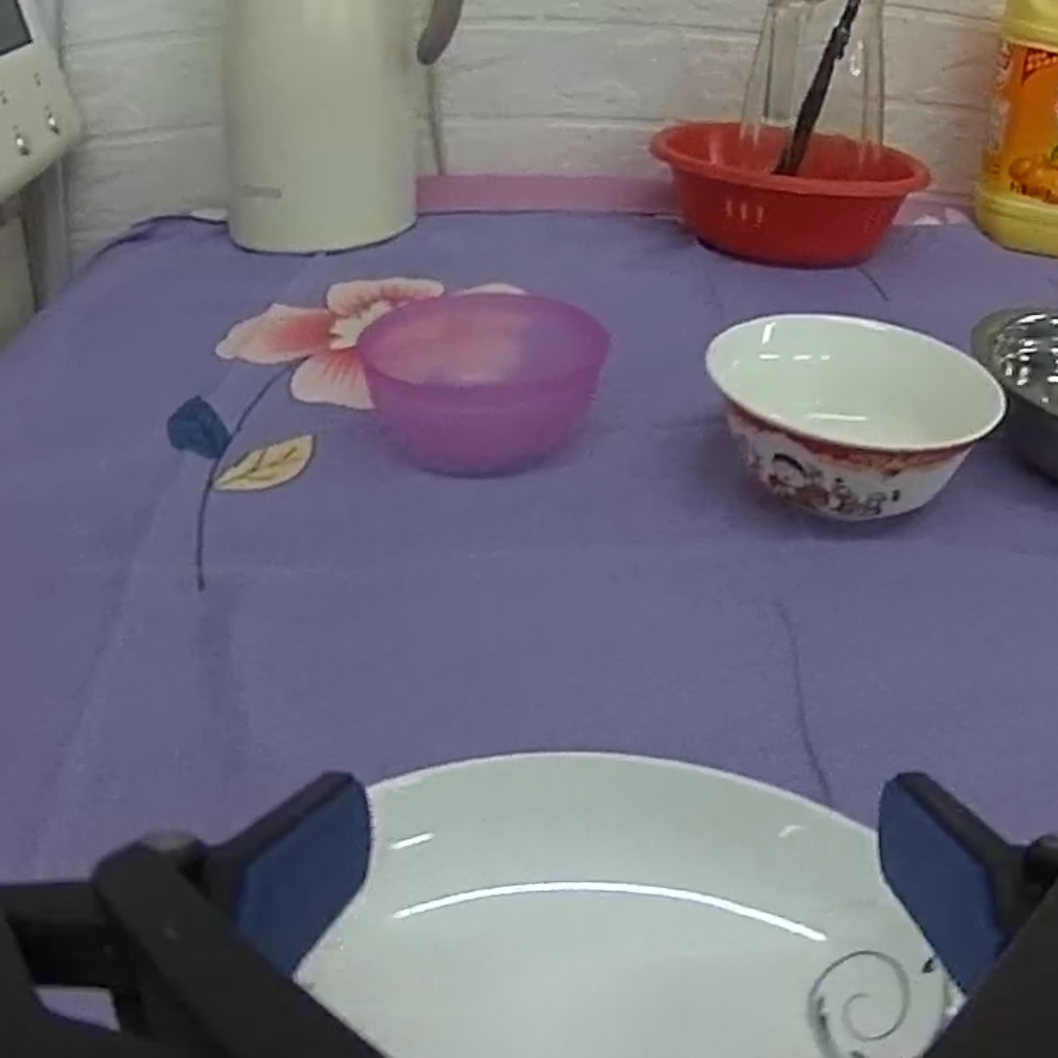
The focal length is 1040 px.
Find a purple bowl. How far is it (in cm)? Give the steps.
Position in the image: (484, 400)
Edges: (363, 380), (600, 380)
Size in the image = 600 − 363 = 237 px
Actual size ≈ 9.1 cm
Distance from the camera = focal length × actual size / size in the image = 1040 × 9.1 / 237 = 39.9 cm
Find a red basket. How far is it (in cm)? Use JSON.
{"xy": [788, 191], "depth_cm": 59.4}
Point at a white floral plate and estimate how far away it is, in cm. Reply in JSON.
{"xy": [593, 923], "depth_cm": 21.4}
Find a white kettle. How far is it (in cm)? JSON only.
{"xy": [328, 59], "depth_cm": 56.2}
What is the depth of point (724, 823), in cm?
22.1
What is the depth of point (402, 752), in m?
0.277
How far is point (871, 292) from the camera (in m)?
0.622
